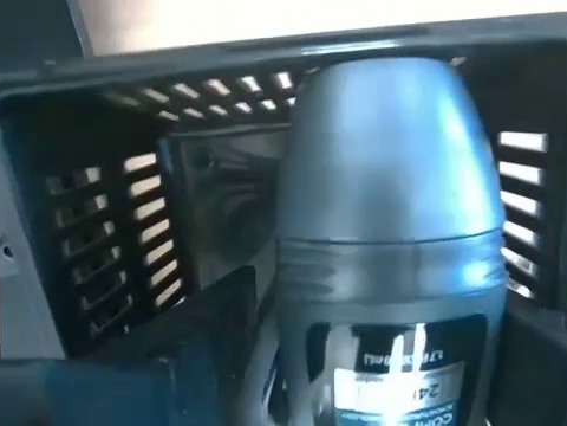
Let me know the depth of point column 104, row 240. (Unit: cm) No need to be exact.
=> 11 cm.
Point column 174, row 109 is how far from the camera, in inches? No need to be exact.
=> 4 in.
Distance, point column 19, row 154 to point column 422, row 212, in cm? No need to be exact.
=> 8 cm.
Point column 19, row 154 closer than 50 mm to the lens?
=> No.
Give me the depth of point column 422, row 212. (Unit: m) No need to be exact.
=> 0.06 m.
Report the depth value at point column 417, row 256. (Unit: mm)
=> 64 mm.
